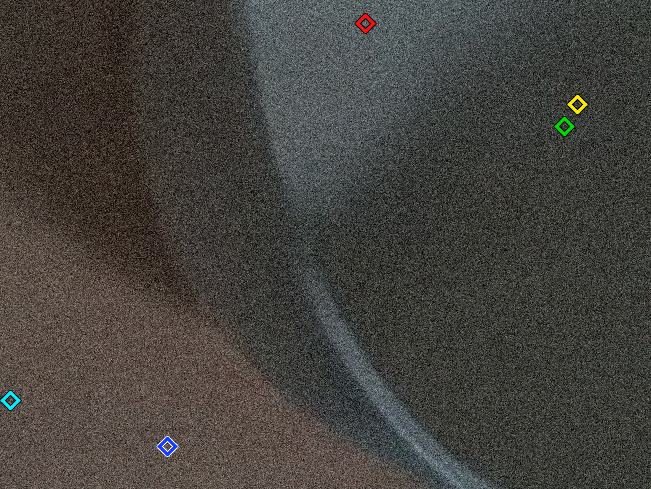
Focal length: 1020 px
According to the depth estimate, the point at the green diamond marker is 217 mm from the camera.
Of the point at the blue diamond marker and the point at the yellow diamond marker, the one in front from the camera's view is the point at the blue diamond marker.
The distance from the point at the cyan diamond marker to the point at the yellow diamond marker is 130 mm.
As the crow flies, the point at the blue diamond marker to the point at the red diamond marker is 93 mm.
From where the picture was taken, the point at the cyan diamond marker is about 164 mm away.
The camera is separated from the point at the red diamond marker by 207 mm.
